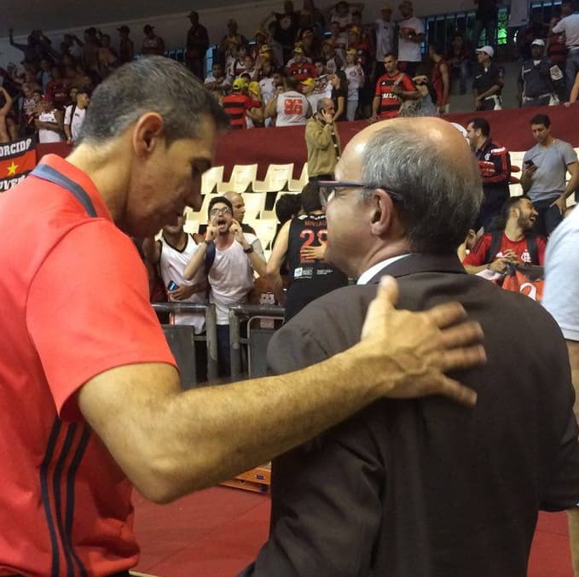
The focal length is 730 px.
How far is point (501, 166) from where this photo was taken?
7090mm

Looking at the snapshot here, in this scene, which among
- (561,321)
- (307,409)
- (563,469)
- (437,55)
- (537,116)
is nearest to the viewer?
(307,409)

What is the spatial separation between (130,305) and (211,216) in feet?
14.6

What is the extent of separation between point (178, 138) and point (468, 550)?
0.83 meters

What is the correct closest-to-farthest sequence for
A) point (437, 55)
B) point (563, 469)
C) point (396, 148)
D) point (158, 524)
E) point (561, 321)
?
point (396, 148) → point (563, 469) → point (561, 321) → point (158, 524) → point (437, 55)

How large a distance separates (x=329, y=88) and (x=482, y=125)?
439cm

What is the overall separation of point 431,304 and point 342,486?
312 millimetres

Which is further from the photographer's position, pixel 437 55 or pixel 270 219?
pixel 437 55

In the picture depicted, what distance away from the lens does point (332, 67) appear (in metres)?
12.0

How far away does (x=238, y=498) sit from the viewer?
4464mm

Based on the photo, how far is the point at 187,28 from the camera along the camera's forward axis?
16811 mm

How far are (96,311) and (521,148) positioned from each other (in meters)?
8.38

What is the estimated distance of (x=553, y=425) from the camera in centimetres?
124

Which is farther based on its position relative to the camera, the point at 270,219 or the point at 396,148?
the point at 270,219

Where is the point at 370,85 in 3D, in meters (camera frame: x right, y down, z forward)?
(1.28, -3.20, 11.77)

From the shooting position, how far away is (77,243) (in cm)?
104

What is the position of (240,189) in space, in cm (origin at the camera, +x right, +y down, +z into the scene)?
(-66, -134, 1005)

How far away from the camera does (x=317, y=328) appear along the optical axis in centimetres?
110

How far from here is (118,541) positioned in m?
1.26

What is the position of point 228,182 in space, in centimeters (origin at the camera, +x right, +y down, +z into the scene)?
(-87, -150, 1040)

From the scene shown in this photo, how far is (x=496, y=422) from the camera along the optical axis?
113cm

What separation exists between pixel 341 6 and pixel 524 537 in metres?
13.5

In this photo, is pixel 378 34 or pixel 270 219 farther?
pixel 378 34
